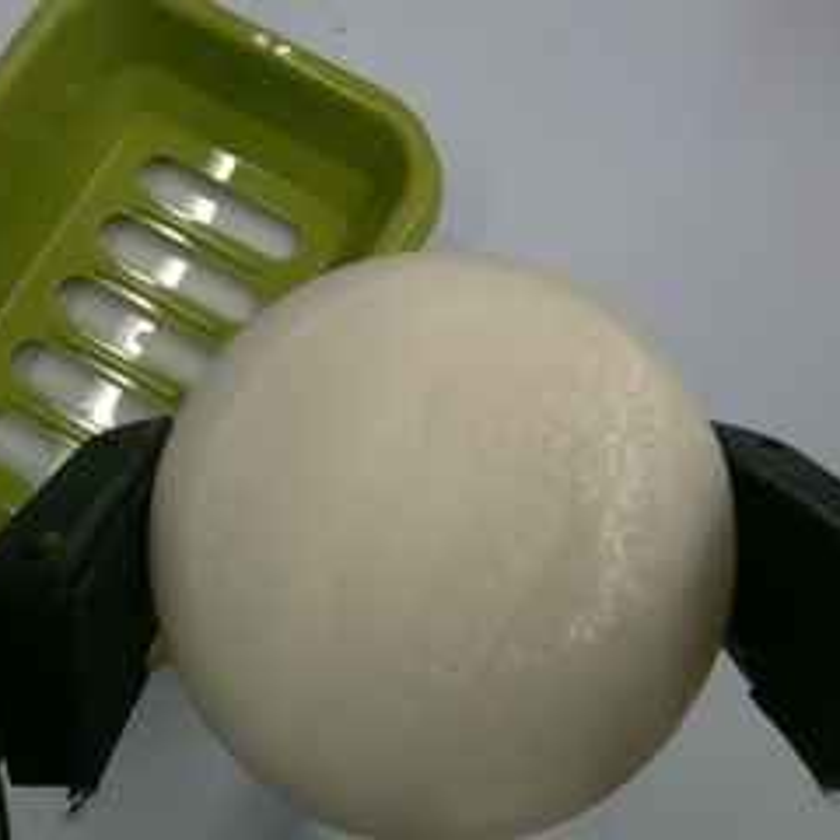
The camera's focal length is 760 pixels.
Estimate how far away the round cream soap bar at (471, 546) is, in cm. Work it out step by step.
Physical size ≈ 6.0 cm
Opposite edges: (152, 546), (733, 546)
Size in pixels = 733 - 152 = 581 px
Distance from the camera = focal length × physical size / size in pixels = 760 × 6.0 / 581 = 7.8 cm
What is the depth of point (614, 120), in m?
0.20
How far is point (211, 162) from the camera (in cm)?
18.2
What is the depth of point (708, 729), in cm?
17.3
